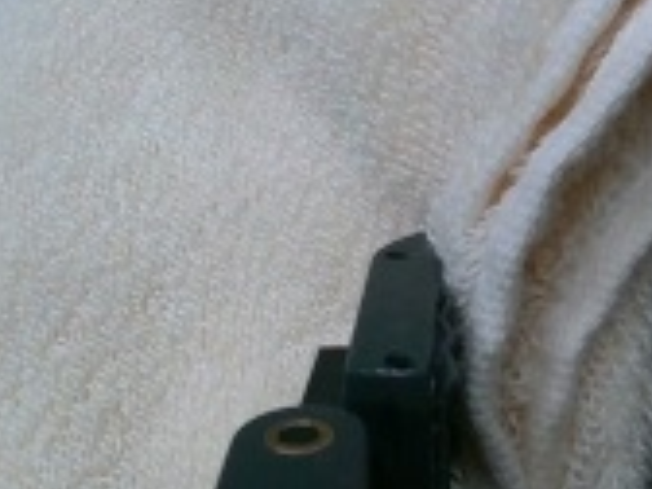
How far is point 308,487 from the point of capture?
6.5cm

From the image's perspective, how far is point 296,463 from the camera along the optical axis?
6.7 centimetres

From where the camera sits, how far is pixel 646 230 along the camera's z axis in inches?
3.25

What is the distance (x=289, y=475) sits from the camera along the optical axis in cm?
6.7

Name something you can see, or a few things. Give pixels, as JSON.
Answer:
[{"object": "towel", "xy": [130, 215]}]

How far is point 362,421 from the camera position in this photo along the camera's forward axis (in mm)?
75
